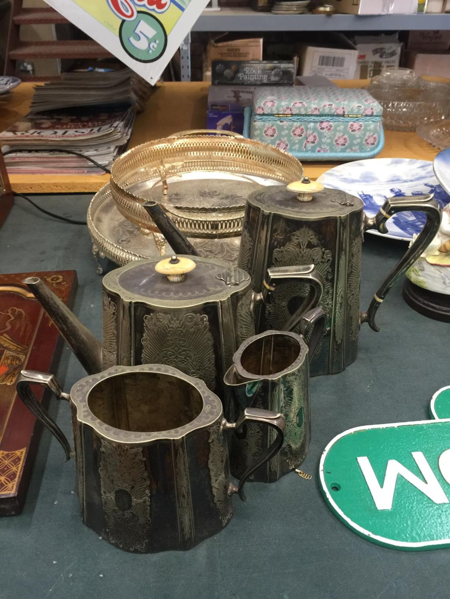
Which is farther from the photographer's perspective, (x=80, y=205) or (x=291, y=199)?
(x=80, y=205)

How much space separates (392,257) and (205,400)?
64cm

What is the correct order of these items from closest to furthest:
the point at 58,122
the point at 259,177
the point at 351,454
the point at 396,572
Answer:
the point at 396,572
the point at 351,454
the point at 259,177
the point at 58,122

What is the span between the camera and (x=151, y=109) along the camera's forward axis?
62.6 inches

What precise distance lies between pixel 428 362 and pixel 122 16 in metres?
0.63

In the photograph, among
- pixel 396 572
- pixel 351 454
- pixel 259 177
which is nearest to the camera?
pixel 396 572

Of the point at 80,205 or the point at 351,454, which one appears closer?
the point at 351,454

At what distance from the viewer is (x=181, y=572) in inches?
18.3

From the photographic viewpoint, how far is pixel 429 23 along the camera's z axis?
116cm

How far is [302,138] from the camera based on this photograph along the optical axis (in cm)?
119

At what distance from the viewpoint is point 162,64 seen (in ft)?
2.47

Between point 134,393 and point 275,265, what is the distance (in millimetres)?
229

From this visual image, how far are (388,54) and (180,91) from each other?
762mm

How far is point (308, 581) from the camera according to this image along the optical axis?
0.46m

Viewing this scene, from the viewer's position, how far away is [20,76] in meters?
1.90

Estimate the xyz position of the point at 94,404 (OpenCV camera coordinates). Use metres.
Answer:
(-0.11, 0.09, 0.46)

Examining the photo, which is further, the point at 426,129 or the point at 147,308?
the point at 426,129

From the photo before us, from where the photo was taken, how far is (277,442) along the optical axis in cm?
44

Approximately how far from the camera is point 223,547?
0.49 meters

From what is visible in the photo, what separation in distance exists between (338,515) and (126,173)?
662 mm

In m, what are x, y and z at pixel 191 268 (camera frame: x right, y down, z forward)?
(-0.03, -0.03, 0.51)

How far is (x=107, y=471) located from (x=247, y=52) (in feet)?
4.55

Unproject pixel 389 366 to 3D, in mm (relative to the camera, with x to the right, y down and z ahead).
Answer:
(222, 90, 720)
